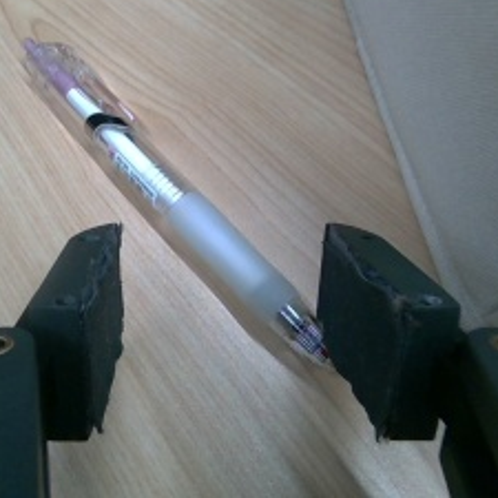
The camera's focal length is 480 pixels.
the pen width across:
0.6 inches
